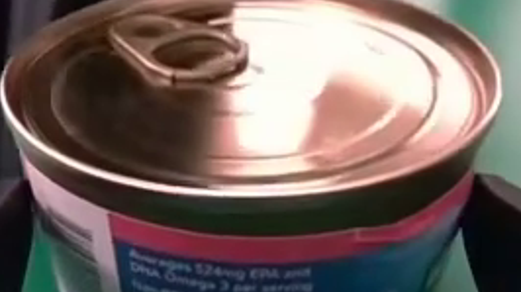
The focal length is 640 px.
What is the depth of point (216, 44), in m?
0.123
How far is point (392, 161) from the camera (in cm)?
8.9
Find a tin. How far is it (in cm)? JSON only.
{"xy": [251, 116], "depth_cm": 10.3}
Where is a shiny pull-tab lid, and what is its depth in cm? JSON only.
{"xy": [177, 51], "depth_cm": 12.2}
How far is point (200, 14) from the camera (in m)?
0.131
